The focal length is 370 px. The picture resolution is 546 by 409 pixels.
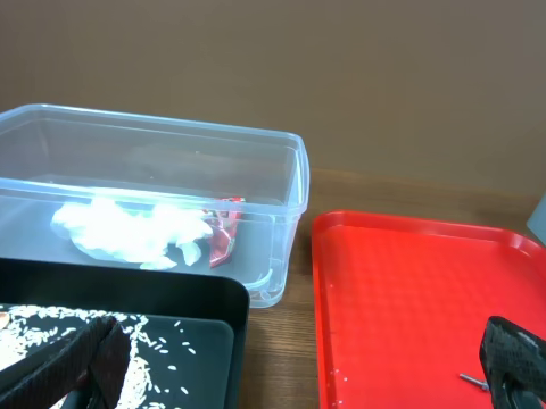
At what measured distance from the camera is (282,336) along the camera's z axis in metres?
0.309

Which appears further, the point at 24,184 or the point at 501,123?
the point at 501,123

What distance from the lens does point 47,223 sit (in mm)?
315

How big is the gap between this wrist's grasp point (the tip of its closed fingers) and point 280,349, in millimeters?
219

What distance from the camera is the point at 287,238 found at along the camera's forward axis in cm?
29.7

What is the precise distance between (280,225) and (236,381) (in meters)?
0.115

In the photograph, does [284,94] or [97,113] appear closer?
[97,113]

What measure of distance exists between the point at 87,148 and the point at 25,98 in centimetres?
23.6

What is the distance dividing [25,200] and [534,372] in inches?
12.92

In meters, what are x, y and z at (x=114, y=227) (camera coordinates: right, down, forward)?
(-0.131, 0.020, 0.319)

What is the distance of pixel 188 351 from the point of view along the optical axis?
0.940ft

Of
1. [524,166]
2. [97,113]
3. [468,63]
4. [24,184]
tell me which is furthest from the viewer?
[524,166]

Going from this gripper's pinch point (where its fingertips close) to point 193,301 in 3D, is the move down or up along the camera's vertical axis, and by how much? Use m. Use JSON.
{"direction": "down", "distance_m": 0.046}

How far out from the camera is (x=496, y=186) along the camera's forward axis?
24.37 inches

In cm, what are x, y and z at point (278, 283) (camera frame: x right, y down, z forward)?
(0.5, 7.1, 33.2)

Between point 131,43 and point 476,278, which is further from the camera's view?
point 131,43

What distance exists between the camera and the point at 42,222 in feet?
1.031

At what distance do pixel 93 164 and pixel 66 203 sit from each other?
0.191 meters

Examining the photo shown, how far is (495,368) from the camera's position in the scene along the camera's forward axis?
0.084m

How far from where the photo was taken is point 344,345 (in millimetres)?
302

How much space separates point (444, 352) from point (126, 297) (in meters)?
0.269

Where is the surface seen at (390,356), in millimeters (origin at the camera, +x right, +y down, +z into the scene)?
(98, 126, 296)

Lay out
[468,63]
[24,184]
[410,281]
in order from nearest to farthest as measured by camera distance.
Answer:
1. [24,184]
2. [410,281]
3. [468,63]

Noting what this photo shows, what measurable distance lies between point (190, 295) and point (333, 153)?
38.3 cm

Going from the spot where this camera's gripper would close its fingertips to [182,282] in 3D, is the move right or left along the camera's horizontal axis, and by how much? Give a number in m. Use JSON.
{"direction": "left", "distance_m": 0.079}

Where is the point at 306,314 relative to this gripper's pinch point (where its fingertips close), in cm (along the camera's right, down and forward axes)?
(2.3, 6.5, 23.8)

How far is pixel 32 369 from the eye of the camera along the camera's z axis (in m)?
0.070
